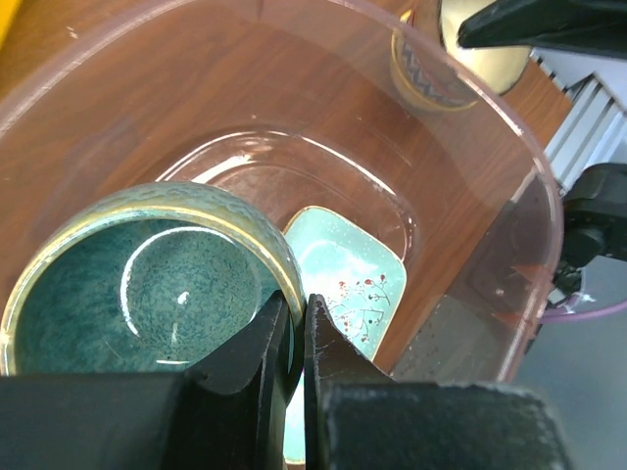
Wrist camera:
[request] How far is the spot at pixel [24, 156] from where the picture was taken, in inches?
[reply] Looks like 8in.
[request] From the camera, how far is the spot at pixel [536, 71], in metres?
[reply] It's about 0.53m away.
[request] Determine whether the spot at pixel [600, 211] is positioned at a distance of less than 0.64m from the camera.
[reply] Yes.
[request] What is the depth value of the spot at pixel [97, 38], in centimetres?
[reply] It's 21cm away.
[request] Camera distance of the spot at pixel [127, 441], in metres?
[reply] About 0.03m from the camera.
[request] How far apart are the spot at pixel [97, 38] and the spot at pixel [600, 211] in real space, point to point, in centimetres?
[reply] About 40cm.
